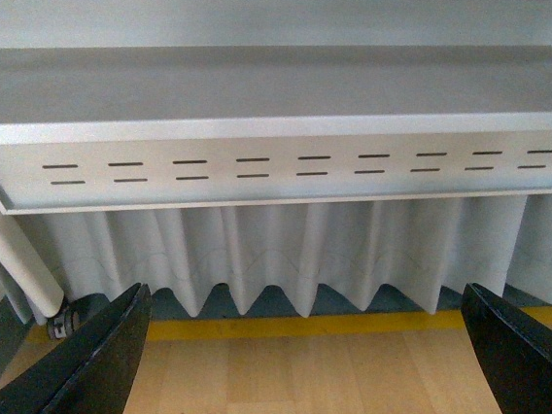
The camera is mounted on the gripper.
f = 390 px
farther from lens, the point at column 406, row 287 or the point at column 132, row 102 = the point at column 406, row 287
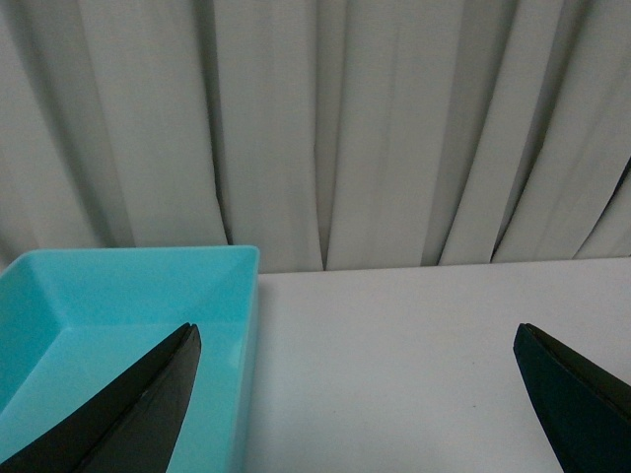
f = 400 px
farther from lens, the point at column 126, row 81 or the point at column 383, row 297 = the point at column 383, row 297
